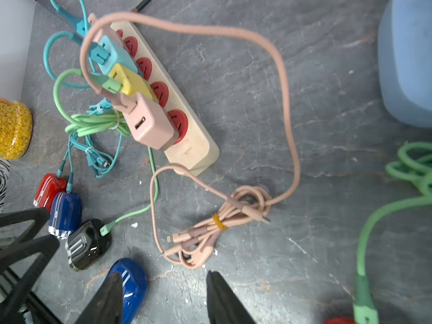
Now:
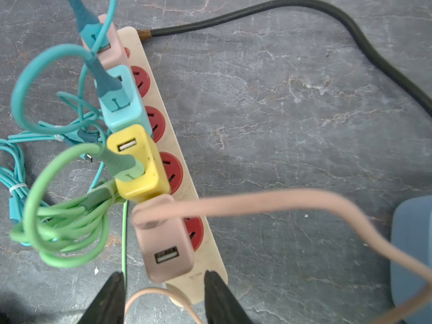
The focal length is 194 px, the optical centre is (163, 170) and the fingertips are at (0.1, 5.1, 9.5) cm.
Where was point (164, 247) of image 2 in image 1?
[139, 119]
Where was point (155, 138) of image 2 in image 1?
[145, 76]
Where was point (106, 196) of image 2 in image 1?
[113, 112]
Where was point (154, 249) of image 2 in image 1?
[134, 123]
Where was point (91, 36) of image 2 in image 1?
[82, 29]
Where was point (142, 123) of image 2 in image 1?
[122, 63]
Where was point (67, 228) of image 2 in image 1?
[86, 117]
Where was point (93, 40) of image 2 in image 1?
[85, 31]
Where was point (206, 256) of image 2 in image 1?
[192, 136]
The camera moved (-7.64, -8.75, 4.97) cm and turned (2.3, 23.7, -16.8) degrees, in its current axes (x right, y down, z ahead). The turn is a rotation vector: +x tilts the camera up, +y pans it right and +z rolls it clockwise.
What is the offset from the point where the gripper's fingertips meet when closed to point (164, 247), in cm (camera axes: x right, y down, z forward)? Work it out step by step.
Same point in image 1: (139, 119)
Lens distortion: small
Corrected for the turn = (139, 119) rotated by (-2.3, -23.7, 16.8) degrees = (68, 103)
Parallax in y = 103 - 247 = -144 px
Pixels from centre = 103 - 170 = -67 px
Depth = (focal length * move down - pixels from centre * move ahead) / parallax = (194 * (-8.75) - (-67) * 4.97) / (-144) = (-1697.5 - (-332.99)) / (-144) = -1364.51 / (-144) = 9.5 cm
Right of the camera ≈ 0.1 cm
Down from the camera ≈ 3.5 cm
Offset = (right, down, depth) - fingertips = (0.1, 3.5, 9.5) - (0.1, 5.1, 9.5) = (0.0, -1.6, 0.0) cm
Between the fingers? maybe
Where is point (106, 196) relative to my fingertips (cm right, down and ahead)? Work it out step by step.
Same point in image 1: (113, 112)
Lens distortion: small
Corrected for the turn = (113, 112) rotated by (-2.3, -23.7, 16.8) degrees = (38, 82)
Parallax in y = 82 - 196 = -114 px
Pixels from centre = 82 - 170 = -88 px
Depth = (focal length * move down - pixels from centre * move ahead) / parallax = (194 * (-8.75) - (-88) * 4.97) / (-114) = (-1697.5 - (-437.36)) / (-114) = -1260.14 / (-114) = 11.1 cm
Right of the camera = (x - centre x) * depth / focal length = (106 - 163) * 11.1 / 194 = -3.3 cm
Down from the camera = (y - centre y) * depth / focal length = (196 - 170) * 11.1 / 194 = 1.5 cm
Offset = (right, down, depth) - fingertips = (-3.3, 1.5, 11.1) - (0.1, 5.1, 9.5) = (-3.4, -3.6, 1.6) cm
Between the fingers? no
